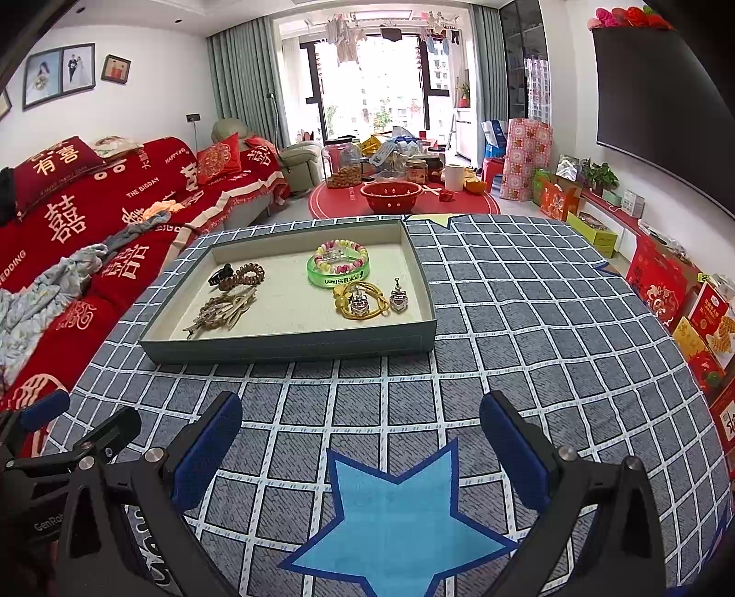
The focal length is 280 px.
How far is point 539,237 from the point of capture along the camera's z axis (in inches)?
14.94

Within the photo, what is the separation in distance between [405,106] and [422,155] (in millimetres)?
3580

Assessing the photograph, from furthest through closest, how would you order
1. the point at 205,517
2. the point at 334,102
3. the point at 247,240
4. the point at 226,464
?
the point at 334,102 > the point at 247,240 > the point at 226,464 > the point at 205,517

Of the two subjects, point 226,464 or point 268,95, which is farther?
point 268,95

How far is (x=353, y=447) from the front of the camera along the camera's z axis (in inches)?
6.82

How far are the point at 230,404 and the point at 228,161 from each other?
7.299 ft

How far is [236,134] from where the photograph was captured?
175.2cm

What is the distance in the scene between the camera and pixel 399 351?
228 millimetres

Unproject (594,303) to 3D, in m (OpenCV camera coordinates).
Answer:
(0.278, -0.012, 0.250)

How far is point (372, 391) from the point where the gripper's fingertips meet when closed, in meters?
0.082

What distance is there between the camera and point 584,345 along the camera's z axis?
0.209 meters

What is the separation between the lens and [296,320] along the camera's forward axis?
274mm

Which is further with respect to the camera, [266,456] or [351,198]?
[351,198]

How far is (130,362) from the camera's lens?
0.251m

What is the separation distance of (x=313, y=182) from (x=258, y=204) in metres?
0.743

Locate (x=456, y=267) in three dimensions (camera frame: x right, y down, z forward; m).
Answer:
(0.118, -0.057, 0.329)

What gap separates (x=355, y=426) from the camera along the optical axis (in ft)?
0.607

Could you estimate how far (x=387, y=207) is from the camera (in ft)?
2.445

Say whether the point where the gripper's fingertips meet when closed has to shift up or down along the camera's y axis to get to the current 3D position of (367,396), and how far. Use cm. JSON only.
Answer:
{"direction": "down", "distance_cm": 2.5}

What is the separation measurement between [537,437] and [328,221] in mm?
472

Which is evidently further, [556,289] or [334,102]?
[334,102]

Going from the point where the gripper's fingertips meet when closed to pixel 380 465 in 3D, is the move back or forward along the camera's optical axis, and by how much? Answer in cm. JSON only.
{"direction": "forward", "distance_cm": 3.2}

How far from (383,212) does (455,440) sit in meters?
0.709

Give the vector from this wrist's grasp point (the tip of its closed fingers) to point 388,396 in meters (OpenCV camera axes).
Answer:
(0.020, 0.025, 0.073)

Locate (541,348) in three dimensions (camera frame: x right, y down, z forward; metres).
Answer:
(0.163, 0.031, 0.214)

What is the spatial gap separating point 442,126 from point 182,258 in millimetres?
4726

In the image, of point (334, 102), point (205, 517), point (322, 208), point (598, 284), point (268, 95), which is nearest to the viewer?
point (205, 517)
